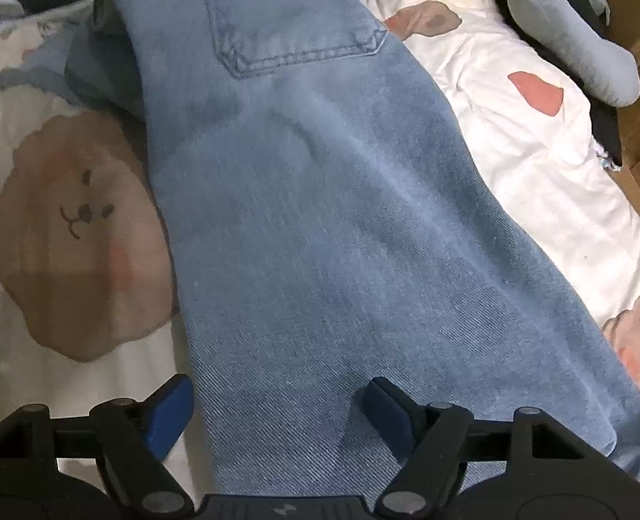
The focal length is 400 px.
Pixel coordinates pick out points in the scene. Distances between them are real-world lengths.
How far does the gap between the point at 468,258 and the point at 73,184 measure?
0.835 feet

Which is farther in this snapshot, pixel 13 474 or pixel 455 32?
pixel 455 32

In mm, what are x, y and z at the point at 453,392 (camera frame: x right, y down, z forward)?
(55, 53, 157)

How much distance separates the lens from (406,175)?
0.220 m

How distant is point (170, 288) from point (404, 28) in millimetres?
424

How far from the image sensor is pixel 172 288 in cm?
22.6

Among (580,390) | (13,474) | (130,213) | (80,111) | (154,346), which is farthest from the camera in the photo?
(80,111)

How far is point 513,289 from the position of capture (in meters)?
0.200

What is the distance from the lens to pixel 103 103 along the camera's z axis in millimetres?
293

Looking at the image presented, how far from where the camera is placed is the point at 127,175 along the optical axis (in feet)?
0.845

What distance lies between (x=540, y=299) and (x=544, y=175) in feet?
0.724

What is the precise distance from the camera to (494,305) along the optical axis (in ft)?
0.612

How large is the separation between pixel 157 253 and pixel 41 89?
8.80 inches

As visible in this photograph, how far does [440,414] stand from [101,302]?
195 millimetres

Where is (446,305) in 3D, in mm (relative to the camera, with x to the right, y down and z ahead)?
(58, 20, 182)

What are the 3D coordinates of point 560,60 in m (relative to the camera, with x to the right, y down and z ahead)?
(0.320, -0.263, 0.431)

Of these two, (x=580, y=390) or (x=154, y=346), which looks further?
(x=154, y=346)

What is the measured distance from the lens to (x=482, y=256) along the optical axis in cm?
20.6

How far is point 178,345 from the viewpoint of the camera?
0.210 metres

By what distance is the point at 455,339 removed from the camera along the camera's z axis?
0.563 ft

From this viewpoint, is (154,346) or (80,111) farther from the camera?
(80,111)

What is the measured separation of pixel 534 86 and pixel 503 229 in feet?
1.018

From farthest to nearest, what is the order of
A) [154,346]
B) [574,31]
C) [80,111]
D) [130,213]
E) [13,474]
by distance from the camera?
[574,31]
[80,111]
[130,213]
[154,346]
[13,474]
